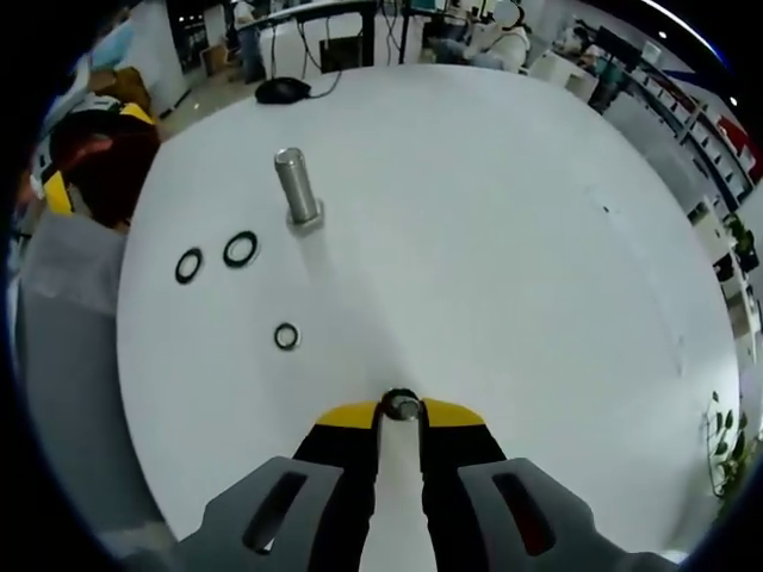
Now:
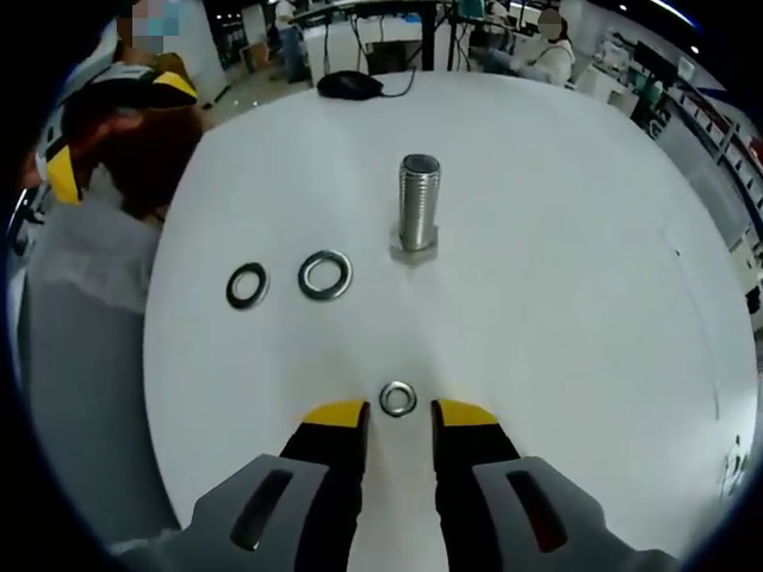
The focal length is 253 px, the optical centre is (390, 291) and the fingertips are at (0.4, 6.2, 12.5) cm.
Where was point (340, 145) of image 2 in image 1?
[266, 147]
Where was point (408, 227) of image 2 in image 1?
[295, 209]
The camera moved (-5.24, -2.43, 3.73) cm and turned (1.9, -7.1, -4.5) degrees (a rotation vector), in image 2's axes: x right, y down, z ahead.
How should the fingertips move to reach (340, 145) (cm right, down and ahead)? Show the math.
In image 1: (266, 147)
Lens distortion: too large to triangulate
Depth by eye ~ 22.2 cm
Right of the camera ~ -5.1 cm
Down from the camera ~ -14.7 cm
From the fingertips = (right, down, depth) - fingertips = (-5.1, -14.7, 22.2) - (0.4, 6.2, 12.5) = (-5.5, -20.9, 9.7) cm
Is that point where the fingertips would close? no
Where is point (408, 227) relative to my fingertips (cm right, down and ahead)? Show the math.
In image 1: (295, 209)
Lens distortion: too large to triangulate
Depth by eye ~ 13.5 cm
Right of the camera = (x - centre x) * depth / focal length = (408 - 390) * 13.5 / 253 = 1.0 cm
Down from the camera = (y - centre y) * depth / focal length = (227 - 291) * 13.5 / 253 = -3.4 cm
From the fingertips = (right, down, depth) - fingertips = (1.0, -3.4, 13.5) - (0.4, 6.2, 12.5) = (0.6, -9.6, 1.0) cm
Is that point where the fingertips would close? no
